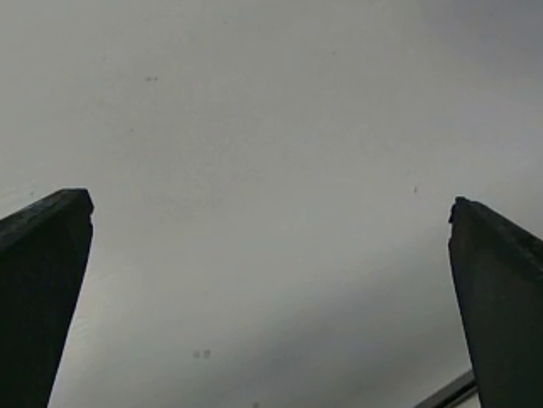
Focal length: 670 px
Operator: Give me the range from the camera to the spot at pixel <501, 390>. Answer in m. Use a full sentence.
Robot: From the lens, the spot at pixel <501, 390> is about 0.113 m away.
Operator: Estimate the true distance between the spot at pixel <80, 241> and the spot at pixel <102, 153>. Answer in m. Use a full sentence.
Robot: The spot at pixel <102, 153> lies at a distance from the spot at pixel <80, 241> of about 0.239 m.
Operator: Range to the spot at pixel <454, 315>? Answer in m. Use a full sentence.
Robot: Relative to the camera, the spot at pixel <454, 315> sits at a depth of 0.408 m.
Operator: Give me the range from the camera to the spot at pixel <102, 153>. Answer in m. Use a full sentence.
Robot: The spot at pixel <102, 153> lies at roughly 0.378 m from the camera.
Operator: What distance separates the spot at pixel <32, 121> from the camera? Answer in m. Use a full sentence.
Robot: Relative to the camera, the spot at pixel <32, 121> sits at a depth of 0.372 m.
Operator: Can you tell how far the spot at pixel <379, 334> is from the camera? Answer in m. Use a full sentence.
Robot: The depth at the spot at pixel <379, 334> is 0.394 m.
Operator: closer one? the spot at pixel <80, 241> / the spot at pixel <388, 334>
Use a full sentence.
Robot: Of the two, the spot at pixel <80, 241> and the spot at pixel <388, 334>, the one nearest the camera is the spot at pixel <80, 241>.
